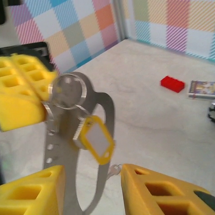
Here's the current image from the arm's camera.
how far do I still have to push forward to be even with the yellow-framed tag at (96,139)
30 millimeters

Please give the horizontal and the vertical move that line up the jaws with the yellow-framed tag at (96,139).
Right: 3 millimeters / up: 0 millimeters

